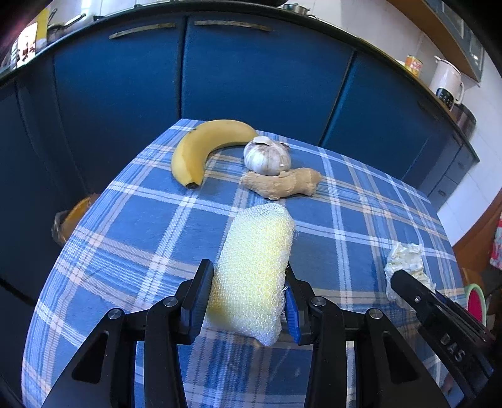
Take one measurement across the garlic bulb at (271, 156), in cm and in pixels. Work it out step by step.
True size ~ 5.2 cm
Endpoints: (243, 156), (290, 156)
Apparent size = 290 - 243 = 47 px
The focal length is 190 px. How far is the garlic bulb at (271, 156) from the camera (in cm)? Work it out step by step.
Depth = focal length * true size / apparent size = 190 * 5.2 / 47 = 21.0 cm
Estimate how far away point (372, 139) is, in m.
0.479
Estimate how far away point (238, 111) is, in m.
0.411
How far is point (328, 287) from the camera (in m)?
0.141
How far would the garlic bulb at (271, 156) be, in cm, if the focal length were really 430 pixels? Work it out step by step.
Depth = focal length * true size / apparent size = 430 * 5.2 / 47 = 47.6 cm
